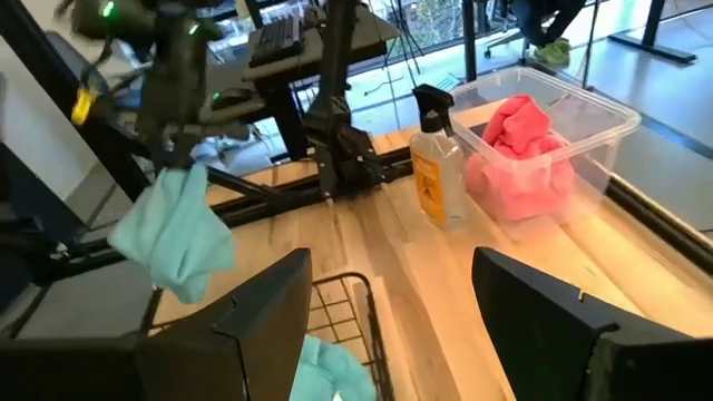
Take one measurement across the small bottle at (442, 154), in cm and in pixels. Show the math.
Actual span: about 7.4 cm
Opposite edges: (412, 159), (462, 152)
Apparent span = sqrt((462 - 412)^2 + (159 - 152)^2) = 50 px
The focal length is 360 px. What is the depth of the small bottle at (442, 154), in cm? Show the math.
Distance from the camera = focal length * actual span / apparent span = 360 * 7.4 / 50 = 53.3 cm
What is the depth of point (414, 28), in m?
3.350
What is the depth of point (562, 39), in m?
2.862
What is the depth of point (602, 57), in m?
2.851
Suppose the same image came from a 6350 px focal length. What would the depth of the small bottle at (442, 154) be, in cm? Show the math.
Distance from the camera = focal length * actual span / apparent span = 6350 * 7.4 / 50 = 939.8 cm
